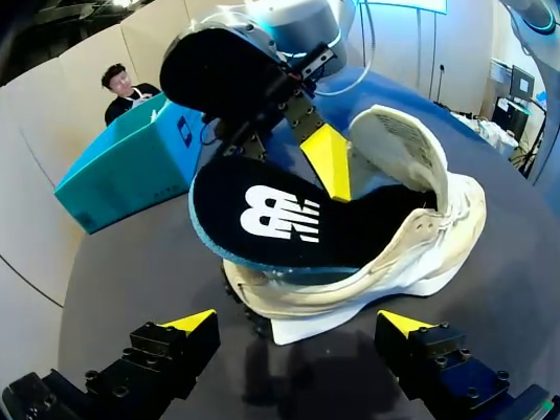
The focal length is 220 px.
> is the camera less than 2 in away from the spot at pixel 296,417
no
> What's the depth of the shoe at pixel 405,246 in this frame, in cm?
It's about 11.3 cm away.
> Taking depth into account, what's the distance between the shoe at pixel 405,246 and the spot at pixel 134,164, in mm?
roughly 375 mm
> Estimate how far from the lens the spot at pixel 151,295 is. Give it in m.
The depth is 0.236 m.
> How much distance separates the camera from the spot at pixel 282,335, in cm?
16.8 cm or so.
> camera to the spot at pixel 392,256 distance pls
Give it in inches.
Approximately 4.5 in.
